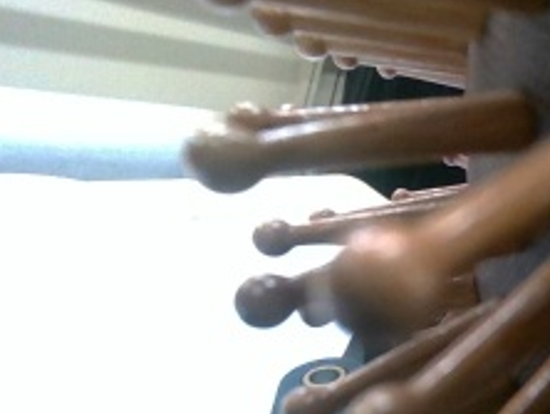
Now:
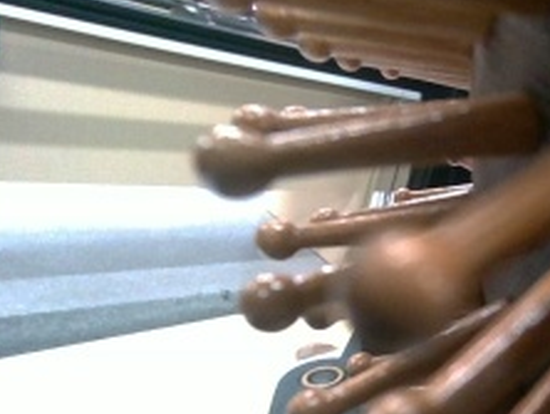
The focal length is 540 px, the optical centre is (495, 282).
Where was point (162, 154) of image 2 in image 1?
[60, 56]
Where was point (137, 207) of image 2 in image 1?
[35, 115]
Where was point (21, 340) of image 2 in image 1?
out of view
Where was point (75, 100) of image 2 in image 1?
out of view
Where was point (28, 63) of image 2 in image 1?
out of view
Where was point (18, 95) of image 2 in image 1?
out of view
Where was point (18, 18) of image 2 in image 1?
out of view
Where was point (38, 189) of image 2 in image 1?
out of view
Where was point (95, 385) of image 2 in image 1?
out of view
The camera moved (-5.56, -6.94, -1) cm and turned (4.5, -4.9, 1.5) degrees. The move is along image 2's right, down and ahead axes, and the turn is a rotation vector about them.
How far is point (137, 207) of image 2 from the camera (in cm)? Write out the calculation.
Match in image 1: (35, 115)
Lens distortion: small
Without the rotation = (35, 115) rotated by (-4.5, 4.9, -1.5) degrees = (114, 180)
Shift in y = 180 - 207 = -27 px
Pixels from centre = 180 - 282 = -102 px
Depth = (focal length × move down - pixels from centre × move ahead) / shift = (540 × (-6.94) - (-102) × (-1)) / (-27) = (-3747.6 - 102) / (-27) = -3849.6 / (-27) = 142.6 cm
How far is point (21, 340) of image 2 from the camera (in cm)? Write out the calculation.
Match in image 1: out of view, so can't triangulate
Depth by eye ≈ 123.5 cm
